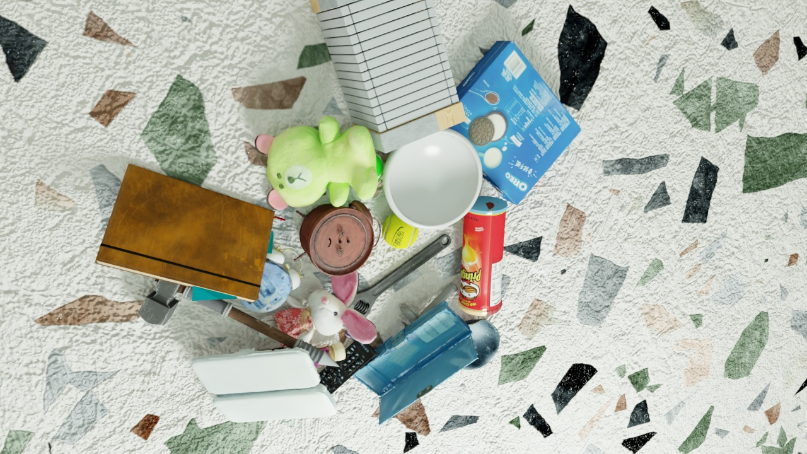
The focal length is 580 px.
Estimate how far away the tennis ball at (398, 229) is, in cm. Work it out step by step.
Edges: (382, 224), (414, 242)
Real size ≈ 6.6 cm
Apparent size = sqrt((414 - 382)^2 + (242 - 224)^2) = 37 px
Distance = focal length * real size / apparent size = 580 * 6.6 / 37 = 103.5 cm
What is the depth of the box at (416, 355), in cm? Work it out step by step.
Edges: (370, 389), (467, 323)
Real size ≈ 21.6 cm
Apparent size = sqrt((467 - 370)^2 + (389 - 323)^2) = 117 px
Distance = focal length * real size / apparent size = 580 * 21.6 / 117 = 107.1 cm
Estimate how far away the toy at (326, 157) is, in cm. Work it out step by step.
Edges: (266, 164), (382, 164)
Real size ≈ 18.4 cm
Apparent size = 382 - 266 = 116 px
Distance = focal length * real size / apparent size = 580 * 18.4 / 116 = 92.0 cm
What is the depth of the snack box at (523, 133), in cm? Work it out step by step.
Edges: (466, 75), (554, 162)
Real size ≈ 22.9 cm
Apparent size = sqrt((554 - 466)^2 + (162 - 75)^2) = 124 px
Distance = focal length * real size / apparent size = 580 * 22.9 / 124 = 107.1 cm
